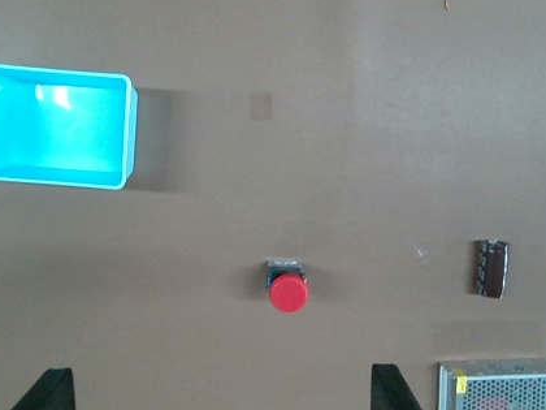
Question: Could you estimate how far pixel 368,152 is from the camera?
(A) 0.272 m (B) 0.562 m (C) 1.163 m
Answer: (B)

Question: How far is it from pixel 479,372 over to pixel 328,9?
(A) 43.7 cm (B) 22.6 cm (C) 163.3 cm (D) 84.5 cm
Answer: (A)

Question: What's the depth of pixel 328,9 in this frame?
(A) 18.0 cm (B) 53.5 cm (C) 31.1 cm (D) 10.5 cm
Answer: (B)

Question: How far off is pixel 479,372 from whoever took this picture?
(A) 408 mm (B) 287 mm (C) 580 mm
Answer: (C)

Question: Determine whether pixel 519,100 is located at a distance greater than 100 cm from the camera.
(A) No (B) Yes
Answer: (A)

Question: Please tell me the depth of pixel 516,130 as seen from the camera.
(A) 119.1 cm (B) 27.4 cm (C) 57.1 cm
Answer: (C)

